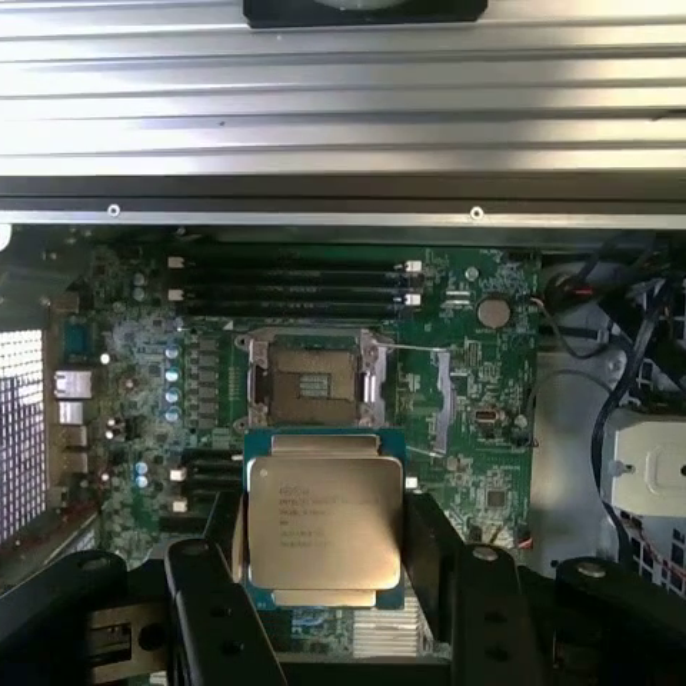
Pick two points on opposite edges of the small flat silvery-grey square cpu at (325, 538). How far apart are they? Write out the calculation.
Actual size ≈ 4.1 cm
Opposite edges: (325, 435), (325, 605)
Size in the image = 605 − 435 = 170 px
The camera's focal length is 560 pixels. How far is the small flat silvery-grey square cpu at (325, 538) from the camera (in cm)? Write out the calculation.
Depth = focal length × actual size / size in the image = 560 × 4.1 / 170 = 13.5 cm
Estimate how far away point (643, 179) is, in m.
0.21
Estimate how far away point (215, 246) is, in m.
0.36
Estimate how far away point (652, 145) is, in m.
0.20
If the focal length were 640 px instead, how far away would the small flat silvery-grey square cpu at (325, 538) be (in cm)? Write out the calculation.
Depth = focal length × actual size / size in the image = 640 × 4.1 / 170 = 15.4 cm
